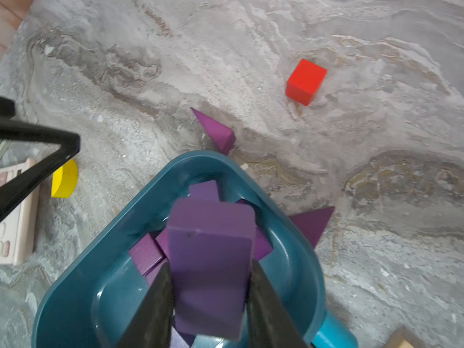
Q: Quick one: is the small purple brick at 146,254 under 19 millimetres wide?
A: no
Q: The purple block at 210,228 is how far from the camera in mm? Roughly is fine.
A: 74 millimetres
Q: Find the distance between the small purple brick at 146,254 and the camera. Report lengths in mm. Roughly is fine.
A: 231 millimetres
